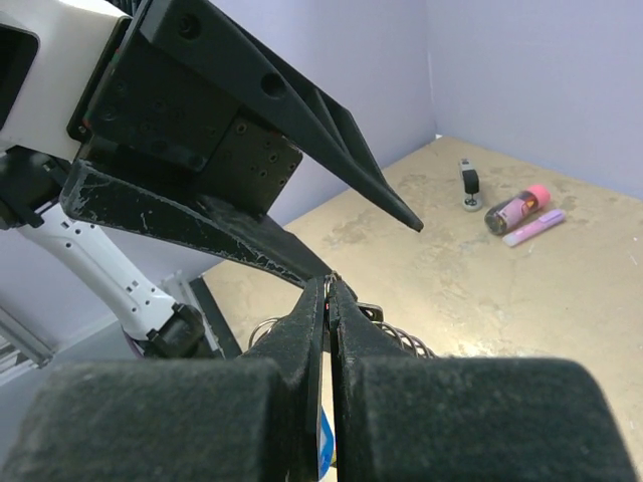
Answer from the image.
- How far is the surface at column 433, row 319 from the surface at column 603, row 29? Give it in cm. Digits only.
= 52.8
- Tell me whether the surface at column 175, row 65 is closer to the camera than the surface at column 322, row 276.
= Yep
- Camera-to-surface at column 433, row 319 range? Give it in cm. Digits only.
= 60.8
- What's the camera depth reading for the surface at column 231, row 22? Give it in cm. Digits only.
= 12.9
